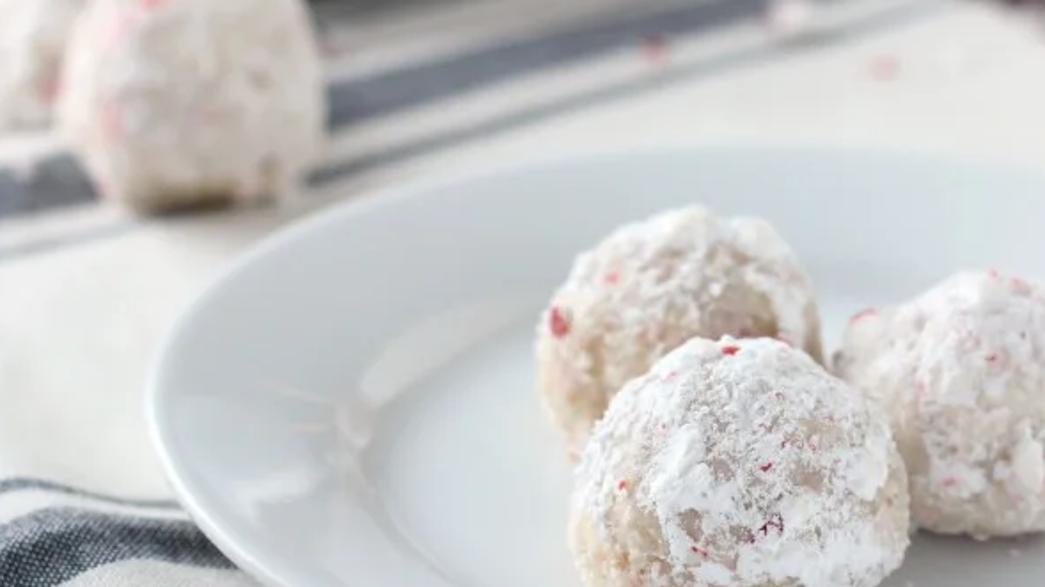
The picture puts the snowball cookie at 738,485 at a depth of 0.413 metres.
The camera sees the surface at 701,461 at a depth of 0.414 metres.
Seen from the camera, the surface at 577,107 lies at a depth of 0.612 metres.
